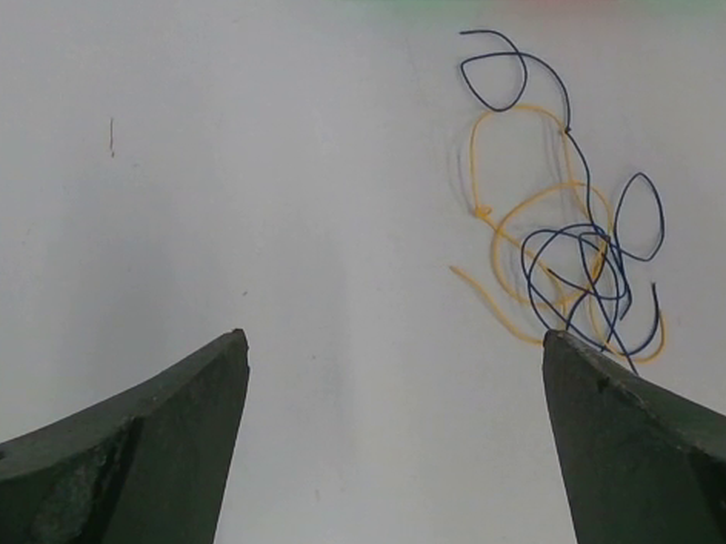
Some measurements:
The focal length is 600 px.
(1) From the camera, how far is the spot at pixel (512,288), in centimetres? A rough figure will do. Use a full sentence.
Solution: The distance between the lens and the spot at pixel (512,288) is 40 cm.
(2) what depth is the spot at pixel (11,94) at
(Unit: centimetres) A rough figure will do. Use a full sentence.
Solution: In camera coordinates, the spot at pixel (11,94) has a depth of 36 cm.
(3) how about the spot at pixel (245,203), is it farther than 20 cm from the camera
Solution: yep
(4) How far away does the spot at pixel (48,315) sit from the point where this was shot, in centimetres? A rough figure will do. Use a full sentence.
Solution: Along the camera's viewing axis, the spot at pixel (48,315) is 34 cm out.
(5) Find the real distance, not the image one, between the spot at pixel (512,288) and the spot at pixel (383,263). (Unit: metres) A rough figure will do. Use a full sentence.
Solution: The 3D distance between the spot at pixel (512,288) and the spot at pixel (383,263) comes to 0.09 m.
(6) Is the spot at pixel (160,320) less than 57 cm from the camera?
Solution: yep
